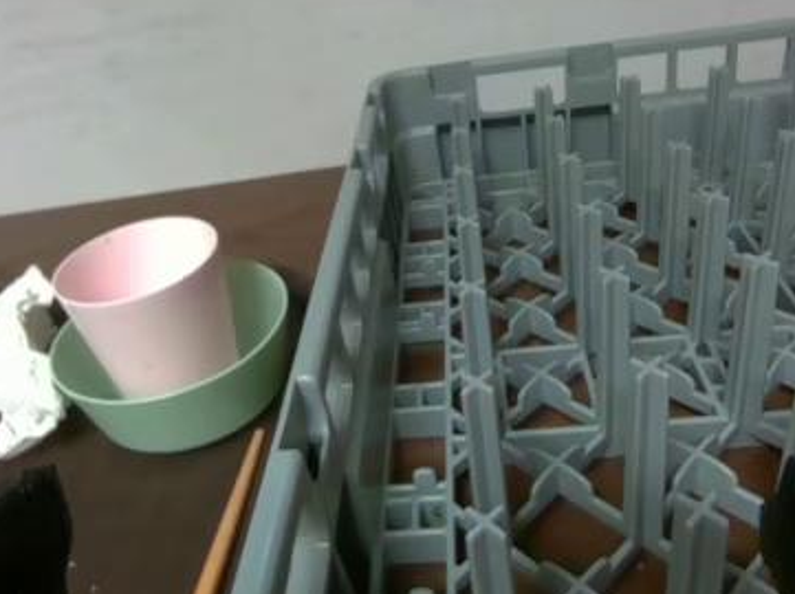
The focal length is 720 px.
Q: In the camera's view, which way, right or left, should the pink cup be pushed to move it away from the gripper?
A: left
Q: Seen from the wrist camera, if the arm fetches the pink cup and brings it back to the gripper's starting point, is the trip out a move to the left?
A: yes
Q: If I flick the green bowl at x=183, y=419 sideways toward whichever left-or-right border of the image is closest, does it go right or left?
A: left
